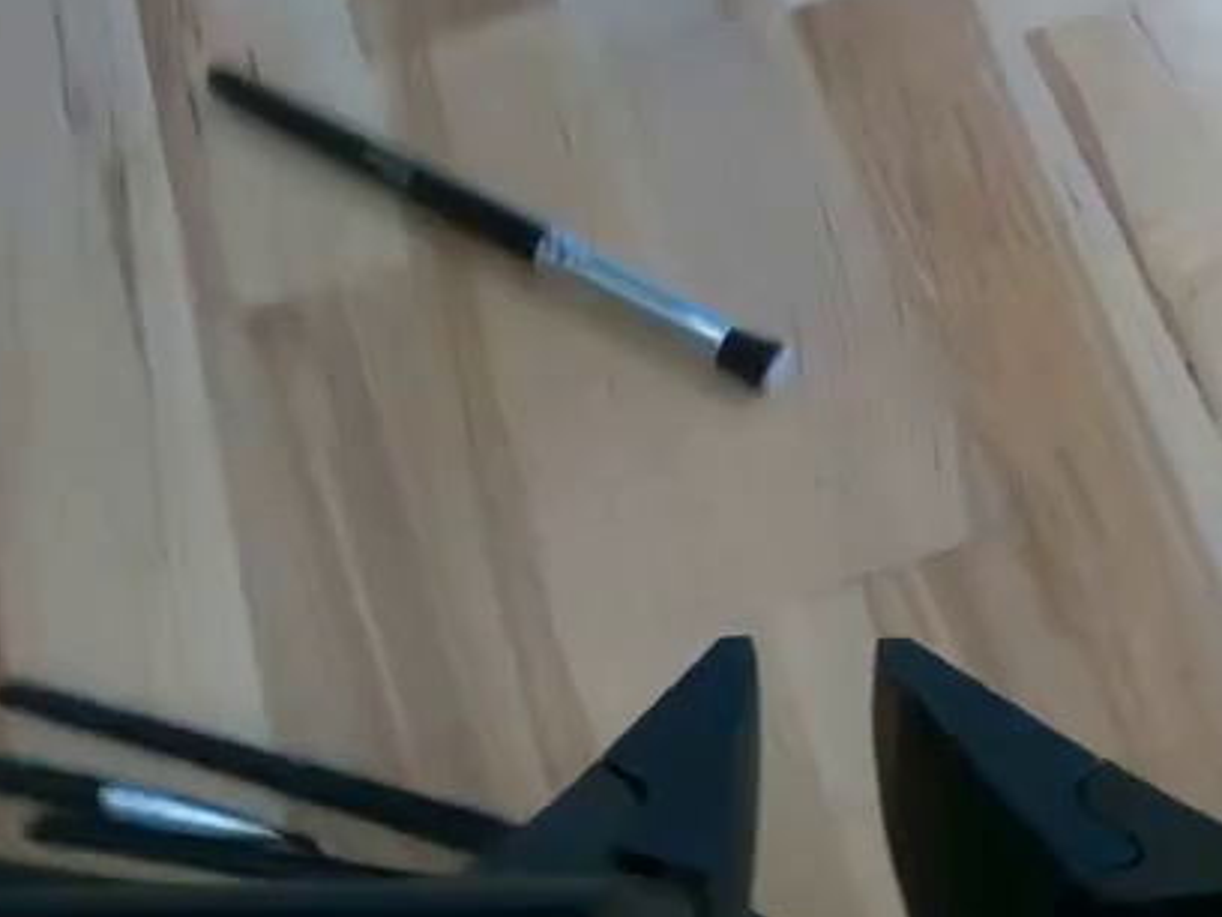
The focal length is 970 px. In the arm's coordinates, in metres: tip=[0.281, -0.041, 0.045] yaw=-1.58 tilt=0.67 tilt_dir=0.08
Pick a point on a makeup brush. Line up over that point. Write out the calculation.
Makeup brush: at (756, 358)
Where the gripper would land: (825, 717)
Gap right in the picture ≈ -0.011 m
Gap up in the picture ≈ 0.064 m
Picture right, in the arm's axes = (cos(yaw), sin(yaw)) = (cos(-1.58), sin(-1.58)) = (-0.009, -1.000)
Picture up, in the arm's axes = (-sin(yaw), cos(yaw)) = (1.000, -0.009)
Move = gap right × picture right + gap up × picture up = -0.011 × (-0.009, -1.000) + 0.064 × (1.000, -0.009) = (0.064, 0.010) m
Goal = tip + move = (0.281, -0.041) + (0.064, 0.010) = (0.345, -0.031) m
Length of the move = √(0.064² + 0.010²) = 0.065 m
Lined up before moving (within 0.02 m)? 0.065 ≥ 0.02, so no
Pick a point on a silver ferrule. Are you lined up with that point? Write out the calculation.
Silver ferrule: at (570, 256)
Where the gripper would land: (825, 717)
Gap right in the picture ≈ -0.047 m
Gap up in the picture ≈ 0.088 m
Picture right, in the arm's axes = (cos(yaw), sin(yaw)) = (cos(-1.58), sin(-1.58)) = (-0.009, -1.000)
Picture up, in the arm's axes = (-sin(yaw), cos(yaw)) = (1.000, -0.009)
Move = gap right × picture right + gap up × picture up = -0.047 × (-0.009, -1.000) + 0.088 × (1.000, -0.009) = (0.088, 0.046) m
Goal = tip + move = (0.281, -0.041) + (0.088, 0.046) = (0.369, 0.005) m
Length of the move = √(0.088² + 0.046²) = 0.099 m
Lined up (within 0.02 m)? 0.099 ≥ 0.02, so no
